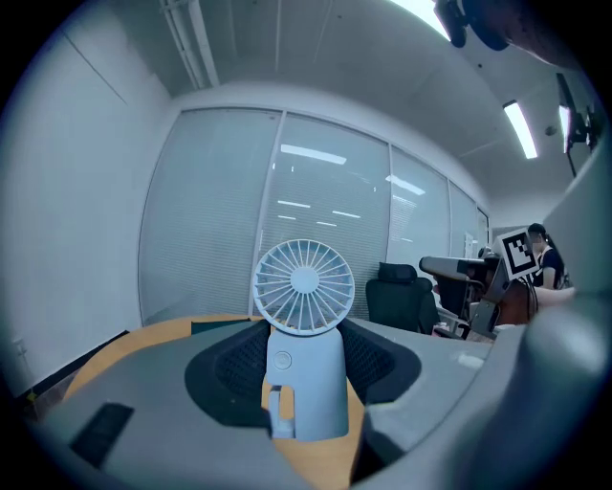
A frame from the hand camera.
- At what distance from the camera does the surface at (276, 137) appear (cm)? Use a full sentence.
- From the viewpoint of this photo, the surface at (276, 137) is 105.2 cm away.
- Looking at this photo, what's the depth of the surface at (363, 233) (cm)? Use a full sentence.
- The distance between the lens and the surface at (363, 233) is 118.2 cm.
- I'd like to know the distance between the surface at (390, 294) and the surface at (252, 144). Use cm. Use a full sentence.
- The straight-line distance between the surface at (390, 294) and the surface at (252, 144) is 165.3 cm.
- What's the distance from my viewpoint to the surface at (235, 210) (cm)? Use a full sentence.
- Relative to the camera, the surface at (235, 210) sits at a depth of 100.6 cm.
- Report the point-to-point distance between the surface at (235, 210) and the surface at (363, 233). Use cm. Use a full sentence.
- Between the surface at (235, 210) and the surface at (363, 233), the distance is 104.8 cm.
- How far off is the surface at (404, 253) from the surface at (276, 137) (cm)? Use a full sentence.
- The actual distance between the surface at (276, 137) and the surface at (404, 253) is close to 159.8 cm.
